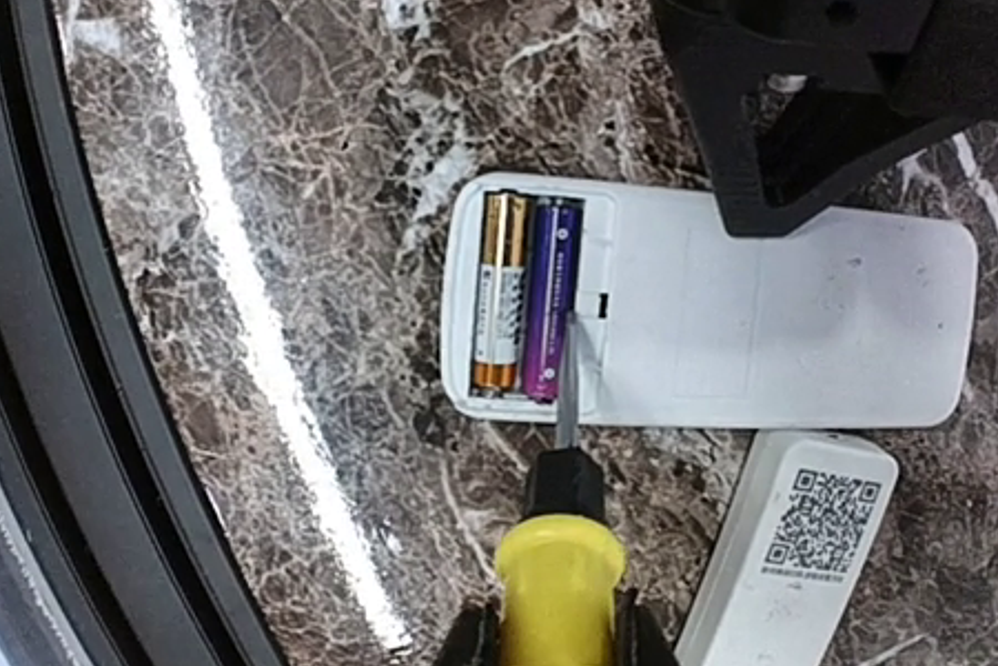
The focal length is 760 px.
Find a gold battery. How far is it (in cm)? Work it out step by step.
Pixel: (506, 209)
Endpoints: (493, 391), (508, 194)
Apparent size = √((508 − 493)² + (391 − 194)²) = 198 px
Real size ≈ 4.2 cm
Depth = focal length × real size ÷ apparent size = 760 × 4.2 ÷ 198 = 16.1 cm
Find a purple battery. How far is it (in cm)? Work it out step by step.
Pixel: (559, 218)
Endpoints: (539, 400), (559, 199)
Apparent size = √((559 − 539)² + (400 − 199)²) = 202 px
Real size ≈ 4.3 cm
Depth = focal length × real size ÷ apparent size = 760 × 4.3 ÷ 202 = 16.2 cm
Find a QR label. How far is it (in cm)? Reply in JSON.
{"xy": [821, 529], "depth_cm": 17.0}
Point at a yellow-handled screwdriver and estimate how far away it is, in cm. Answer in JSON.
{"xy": [559, 562], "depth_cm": 9.5}
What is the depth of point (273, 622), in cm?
17.5
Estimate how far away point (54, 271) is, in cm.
16.1
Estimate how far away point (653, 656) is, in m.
0.076
